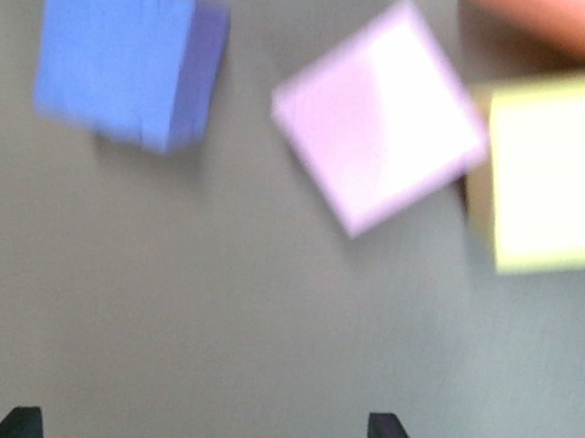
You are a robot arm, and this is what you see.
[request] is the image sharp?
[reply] No, it's blurry, and the tops of some of the blocks look washed out by bright light.
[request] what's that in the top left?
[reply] a blue block
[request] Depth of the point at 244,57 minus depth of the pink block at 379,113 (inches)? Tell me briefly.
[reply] About 2.4 inches further away.
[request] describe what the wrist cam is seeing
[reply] Several colored blocks sit along the top and right of a plain grey surface: blue, pink-purple, pale yellow, and part of an orange-red one. Two dark tips, likely the gripper's fingers, poke in at the bottom edge. The middle and lower part of the surface is empty.
